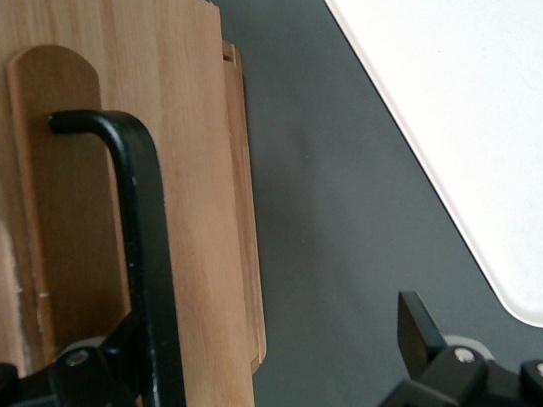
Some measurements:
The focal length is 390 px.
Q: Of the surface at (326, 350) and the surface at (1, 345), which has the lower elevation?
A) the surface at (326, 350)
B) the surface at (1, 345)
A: A
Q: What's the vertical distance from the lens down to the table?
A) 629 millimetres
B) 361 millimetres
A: B
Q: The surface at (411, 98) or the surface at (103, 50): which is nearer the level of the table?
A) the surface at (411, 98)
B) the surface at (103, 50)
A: A
